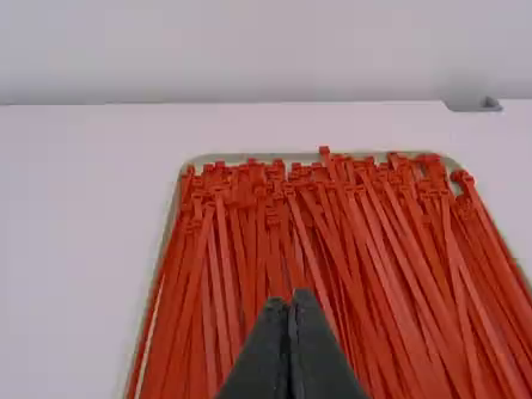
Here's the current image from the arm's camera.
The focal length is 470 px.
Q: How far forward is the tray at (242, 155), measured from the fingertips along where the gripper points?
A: The tray at (242, 155): 13.0 in.
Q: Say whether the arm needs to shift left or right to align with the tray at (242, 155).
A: I'd say left.
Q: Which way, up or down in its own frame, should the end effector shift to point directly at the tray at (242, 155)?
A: The gripper should go down.
